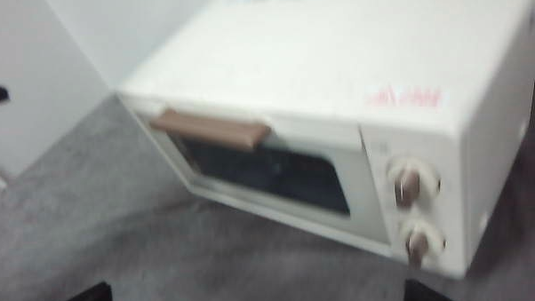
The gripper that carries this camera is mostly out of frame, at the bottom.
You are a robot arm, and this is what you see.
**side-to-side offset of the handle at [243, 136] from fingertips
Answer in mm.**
12 mm left or so.

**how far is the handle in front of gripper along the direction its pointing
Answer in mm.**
214 mm.

